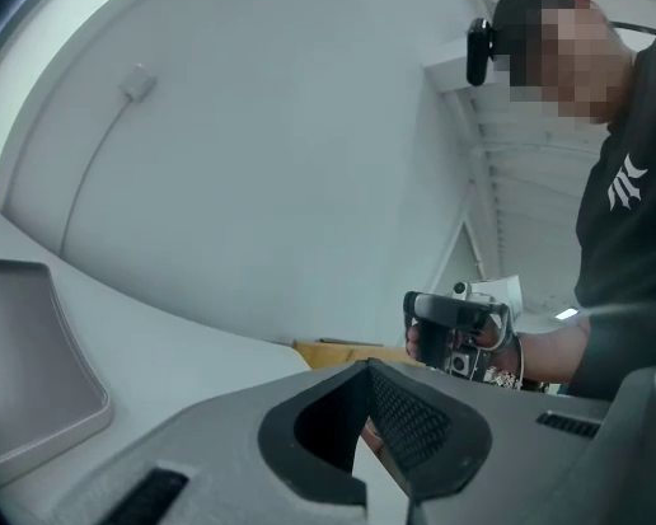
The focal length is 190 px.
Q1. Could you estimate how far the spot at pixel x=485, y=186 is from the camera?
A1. Maybe 1.648 metres.

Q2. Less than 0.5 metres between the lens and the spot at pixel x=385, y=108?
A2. no

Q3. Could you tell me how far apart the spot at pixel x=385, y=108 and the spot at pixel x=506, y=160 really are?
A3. About 1.521 metres, straight-line.

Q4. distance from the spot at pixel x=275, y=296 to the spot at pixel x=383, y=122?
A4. Close to 1.034 metres.

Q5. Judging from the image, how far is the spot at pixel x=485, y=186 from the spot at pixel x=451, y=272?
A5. I get 1.243 metres.

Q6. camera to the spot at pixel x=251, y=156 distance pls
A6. It's about 0.619 metres away.

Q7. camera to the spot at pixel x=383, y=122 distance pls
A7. Looks like 0.869 metres.

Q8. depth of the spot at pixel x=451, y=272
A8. 2.347 metres or so.

